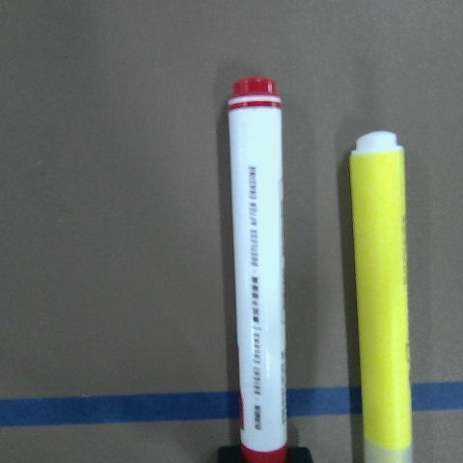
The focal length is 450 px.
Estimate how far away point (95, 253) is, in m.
0.14
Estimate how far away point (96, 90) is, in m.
0.14
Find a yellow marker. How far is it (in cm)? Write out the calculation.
Position in the image: (376, 159)
Edges: (357, 298), (406, 296)
Apparent size = √((406 - 357)² + (298 - 296)²) = 49 px
True size ≈ 1.4 cm
Depth = focal length · true size / apparent size = 450 · 1.4 / 49 = 12.9 cm
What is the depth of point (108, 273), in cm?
14.6
